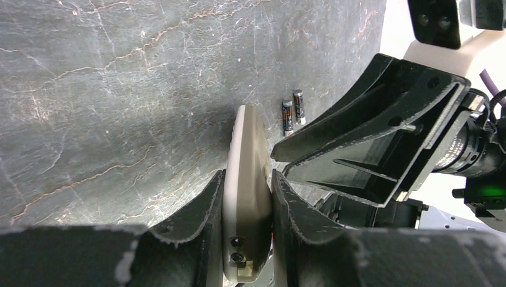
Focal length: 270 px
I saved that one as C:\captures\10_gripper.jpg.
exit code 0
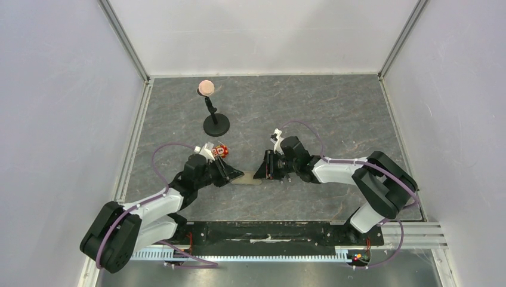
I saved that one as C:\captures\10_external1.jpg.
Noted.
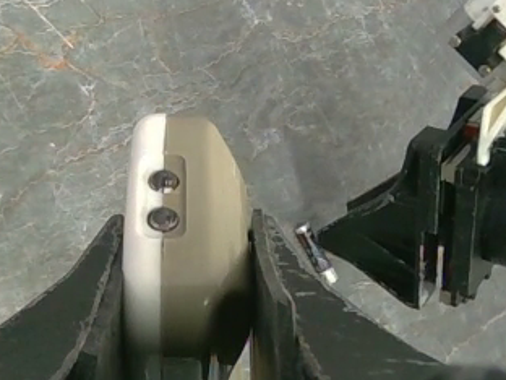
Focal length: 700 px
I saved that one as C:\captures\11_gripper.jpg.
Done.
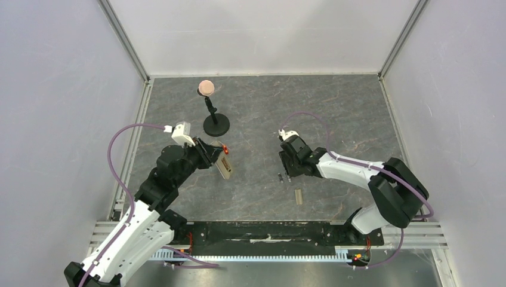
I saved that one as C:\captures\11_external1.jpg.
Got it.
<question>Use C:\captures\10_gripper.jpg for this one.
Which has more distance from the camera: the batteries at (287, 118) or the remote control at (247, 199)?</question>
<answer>the batteries</answer>
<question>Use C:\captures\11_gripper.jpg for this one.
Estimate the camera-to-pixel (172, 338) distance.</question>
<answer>11.1 cm</answer>
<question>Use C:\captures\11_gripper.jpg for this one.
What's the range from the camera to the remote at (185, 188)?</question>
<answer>11.7 cm</answer>
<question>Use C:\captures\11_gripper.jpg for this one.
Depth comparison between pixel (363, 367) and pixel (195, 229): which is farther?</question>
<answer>pixel (195, 229)</answer>
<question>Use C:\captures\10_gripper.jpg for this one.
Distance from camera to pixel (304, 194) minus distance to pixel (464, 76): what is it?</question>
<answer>21.3 cm</answer>
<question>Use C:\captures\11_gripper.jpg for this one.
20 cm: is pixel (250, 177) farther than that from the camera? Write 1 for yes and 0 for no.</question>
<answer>1</answer>
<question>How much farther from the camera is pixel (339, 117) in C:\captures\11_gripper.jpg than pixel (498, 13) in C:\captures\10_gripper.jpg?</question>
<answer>33.6 cm</answer>
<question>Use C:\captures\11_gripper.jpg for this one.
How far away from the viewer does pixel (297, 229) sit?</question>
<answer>44.8 cm</answer>
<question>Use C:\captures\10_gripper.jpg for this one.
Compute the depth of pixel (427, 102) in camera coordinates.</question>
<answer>16.5 cm</answer>
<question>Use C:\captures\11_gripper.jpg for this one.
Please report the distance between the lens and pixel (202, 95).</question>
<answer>42.3 cm</answer>
